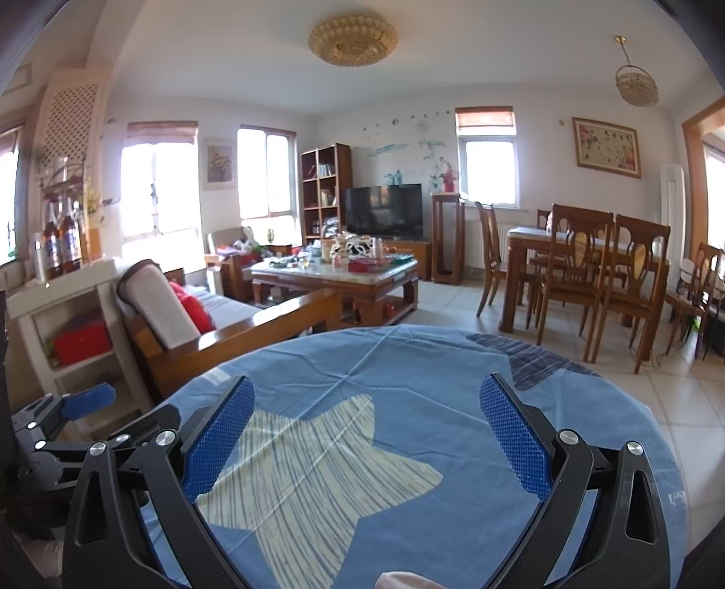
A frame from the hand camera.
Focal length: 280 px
The 3D distance between the dining chairs at x=603, y=289 and point x=601, y=301 comes to 0.11 m.
Between point x=454, y=508 and the dining chairs at x=603, y=289, the greater distance from the camera belongs to the dining chairs at x=603, y=289.
The distance separating point x=591, y=352 and point x=454, y=508 is roughly 2.05 m.
Subtracting the depth of point x=566, y=442 from that of point x=591, y=352 gives 1.42 m.
